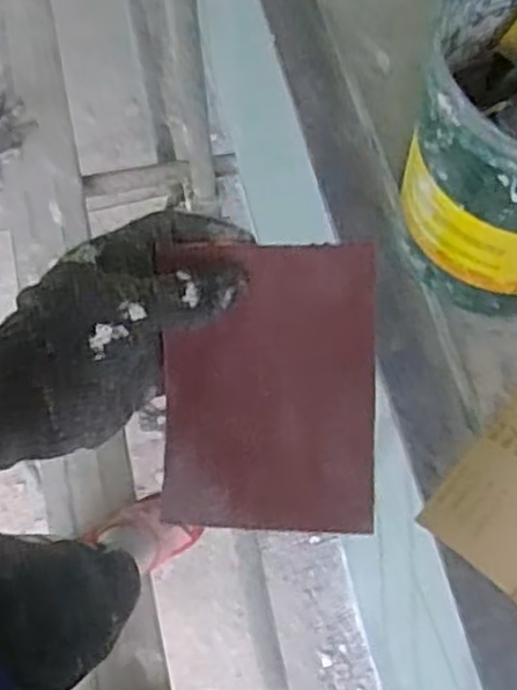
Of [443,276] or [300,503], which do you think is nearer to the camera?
[300,503]

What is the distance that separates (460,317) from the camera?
634mm

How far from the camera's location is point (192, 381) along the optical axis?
1.359 ft

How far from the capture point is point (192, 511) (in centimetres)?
40.8

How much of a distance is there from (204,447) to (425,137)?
0.260 meters

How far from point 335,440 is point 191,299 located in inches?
3.83

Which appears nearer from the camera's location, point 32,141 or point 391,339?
point 391,339

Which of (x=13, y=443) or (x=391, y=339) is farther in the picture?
(x=391, y=339)

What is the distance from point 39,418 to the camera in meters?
0.374

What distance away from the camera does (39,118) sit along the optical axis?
5.854 ft

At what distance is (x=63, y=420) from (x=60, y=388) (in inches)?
0.73

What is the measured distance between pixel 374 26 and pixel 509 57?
0.695ft

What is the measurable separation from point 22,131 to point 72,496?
847 mm

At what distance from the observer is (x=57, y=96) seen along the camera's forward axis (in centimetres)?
184.6

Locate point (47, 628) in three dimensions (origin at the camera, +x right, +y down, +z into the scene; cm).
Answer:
(-15.7, 21.2, 62.0)

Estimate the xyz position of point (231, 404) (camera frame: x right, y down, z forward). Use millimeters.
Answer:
(-13, 30, 407)

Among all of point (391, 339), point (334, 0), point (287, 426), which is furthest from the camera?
point (391, 339)

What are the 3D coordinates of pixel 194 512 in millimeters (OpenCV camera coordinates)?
(-32, 83, 408)

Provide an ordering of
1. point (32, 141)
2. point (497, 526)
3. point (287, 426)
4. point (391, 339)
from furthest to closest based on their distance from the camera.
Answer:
1. point (32, 141)
2. point (391, 339)
3. point (497, 526)
4. point (287, 426)

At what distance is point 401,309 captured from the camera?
3.006ft

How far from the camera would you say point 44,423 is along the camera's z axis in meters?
0.376

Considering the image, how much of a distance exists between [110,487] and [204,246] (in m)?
1.060

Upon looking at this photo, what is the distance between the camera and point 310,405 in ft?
1.301
